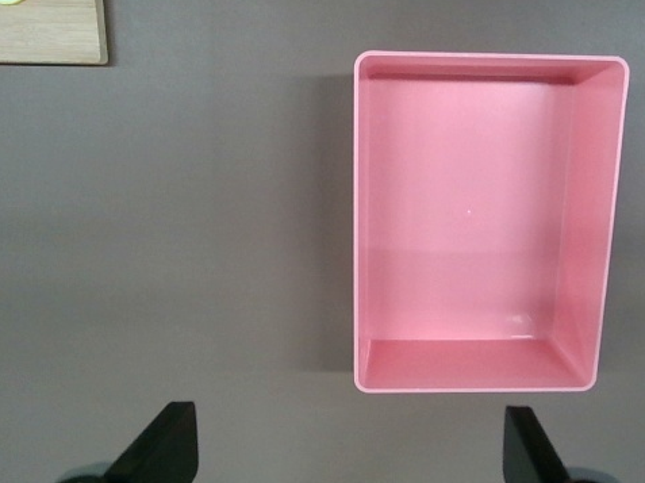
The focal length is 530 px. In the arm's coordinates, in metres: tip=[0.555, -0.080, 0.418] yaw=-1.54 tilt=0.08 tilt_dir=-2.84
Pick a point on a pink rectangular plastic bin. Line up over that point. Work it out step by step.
Pink rectangular plastic bin: pixel (487, 154)
Where the gripper would land: (368, 208)
Gap right in the image ≈ 0.130 m
Gap up in the image ≈ 0.056 m
Image right, in the arm's axes = (cos(yaw), sin(yaw)) = (cos(-1.54), sin(-1.54)) = (0.031, -1.000)
Image up, in the arm's axes = (-sin(yaw), cos(yaw)) = (1.000, 0.031)
Move = gap right · image right + gap up · image up = 0.130 · (0.031, -1.000) + 0.056 · (1.000, 0.031) = (0.060, -0.128) m
Goal = tip + move = (0.555, -0.080) + (0.060, -0.128) = (0.615, -0.208) m
Length of the move = √(0.060² + (-0.128)²) = 0.141 m
Lined up before the move (within 0.02 m)? 0.141 ≥ 0.02, so no
